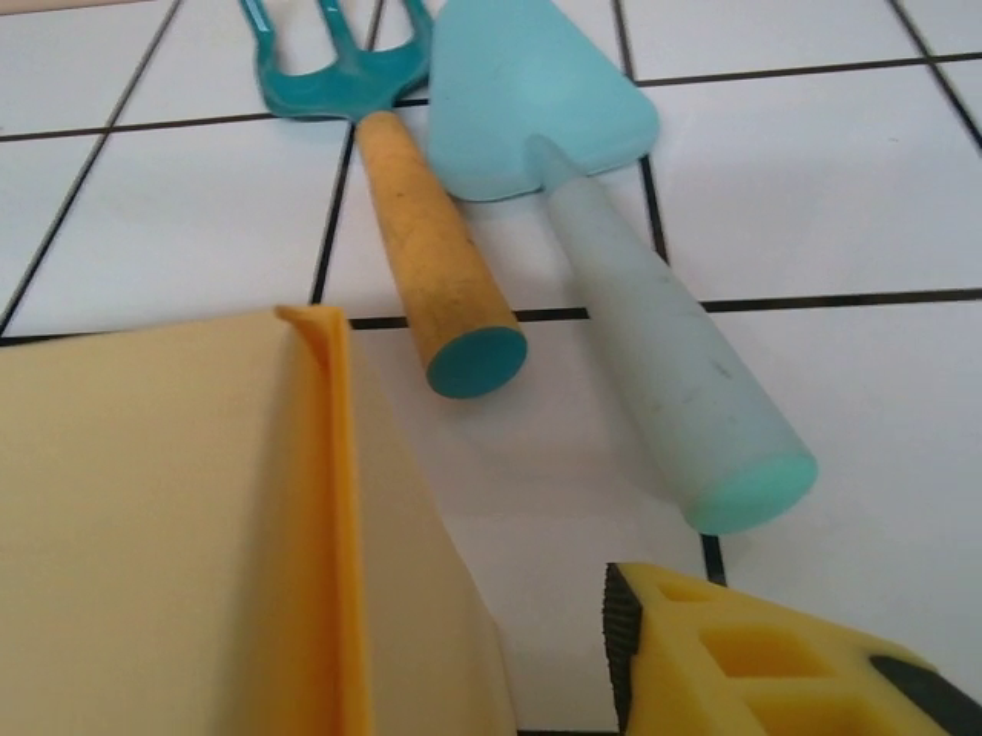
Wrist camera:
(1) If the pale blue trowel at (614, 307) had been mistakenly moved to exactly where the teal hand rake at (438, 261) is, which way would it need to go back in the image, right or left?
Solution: right
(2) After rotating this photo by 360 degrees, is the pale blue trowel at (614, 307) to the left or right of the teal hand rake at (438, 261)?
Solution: right
